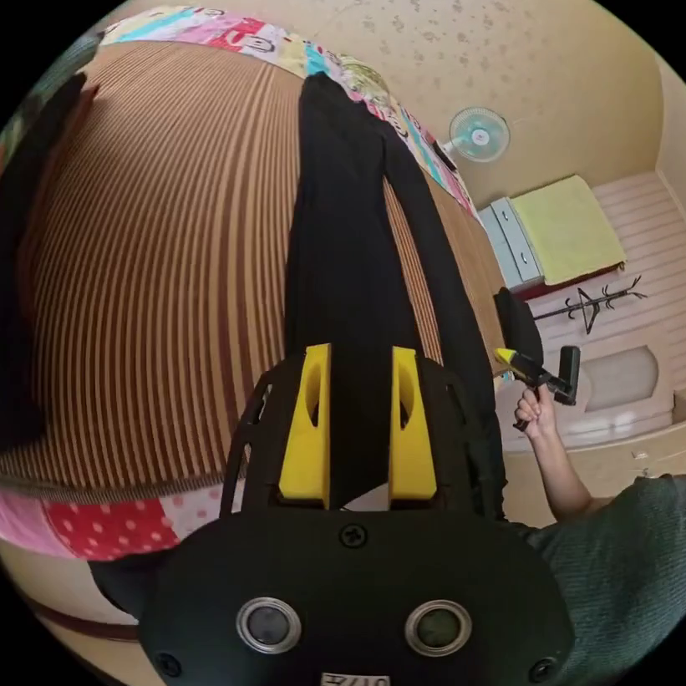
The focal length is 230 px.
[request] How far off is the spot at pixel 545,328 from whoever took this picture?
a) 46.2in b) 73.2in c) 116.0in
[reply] b)
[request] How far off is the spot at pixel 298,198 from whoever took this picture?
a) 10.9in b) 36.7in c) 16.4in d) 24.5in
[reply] a)
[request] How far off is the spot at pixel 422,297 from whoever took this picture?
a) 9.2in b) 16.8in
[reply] b)
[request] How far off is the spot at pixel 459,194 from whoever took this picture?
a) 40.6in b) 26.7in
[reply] a)
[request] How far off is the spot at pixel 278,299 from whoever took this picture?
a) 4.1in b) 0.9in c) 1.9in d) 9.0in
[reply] d)
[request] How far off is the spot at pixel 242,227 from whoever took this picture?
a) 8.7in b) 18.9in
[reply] a)
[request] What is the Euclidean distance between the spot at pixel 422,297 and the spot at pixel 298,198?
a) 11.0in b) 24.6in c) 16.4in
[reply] a)
